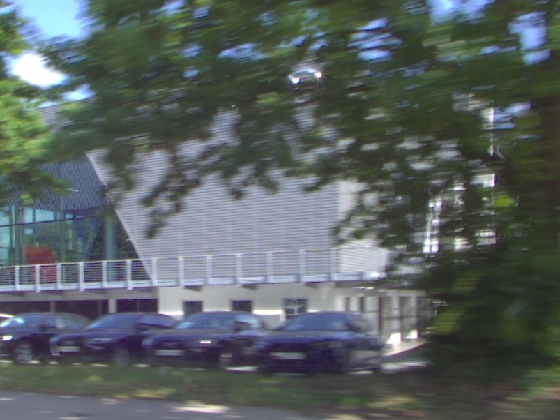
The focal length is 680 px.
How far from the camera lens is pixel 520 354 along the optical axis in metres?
9.46

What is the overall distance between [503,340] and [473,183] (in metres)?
2.47

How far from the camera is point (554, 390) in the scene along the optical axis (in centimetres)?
863

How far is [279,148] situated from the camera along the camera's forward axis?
7628 millimetres

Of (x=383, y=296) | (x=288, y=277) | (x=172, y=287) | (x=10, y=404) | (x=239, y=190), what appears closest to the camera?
(x=10, y=404)

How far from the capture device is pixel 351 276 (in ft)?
89.6

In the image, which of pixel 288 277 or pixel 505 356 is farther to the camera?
pixel 288 277

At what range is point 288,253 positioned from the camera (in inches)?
1185

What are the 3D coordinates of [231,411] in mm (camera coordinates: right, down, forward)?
(-600, 2487, 8664)

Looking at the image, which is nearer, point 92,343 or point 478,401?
point 478,401

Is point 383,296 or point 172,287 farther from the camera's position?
point 383,296

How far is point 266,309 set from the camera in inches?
1192

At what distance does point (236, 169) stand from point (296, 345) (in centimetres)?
586

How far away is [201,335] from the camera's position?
14.0 metres

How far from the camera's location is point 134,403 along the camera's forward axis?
9.29 m

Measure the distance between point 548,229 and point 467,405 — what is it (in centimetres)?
235

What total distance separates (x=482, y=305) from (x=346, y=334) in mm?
4745

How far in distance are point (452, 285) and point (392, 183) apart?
3.33m

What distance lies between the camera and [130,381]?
35.7 feet

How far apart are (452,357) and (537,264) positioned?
1.66 metres

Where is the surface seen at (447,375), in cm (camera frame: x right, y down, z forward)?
(222, 215, 966)

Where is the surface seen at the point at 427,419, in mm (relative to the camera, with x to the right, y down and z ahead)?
(1729, 2403, 8420)

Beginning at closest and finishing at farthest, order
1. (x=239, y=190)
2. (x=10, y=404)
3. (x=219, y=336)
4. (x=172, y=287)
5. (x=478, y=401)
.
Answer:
(x=478, y=401)
(x=10, y=404)
(x=239, y=190)
(x=219, y=336)
(x=172, y=287)
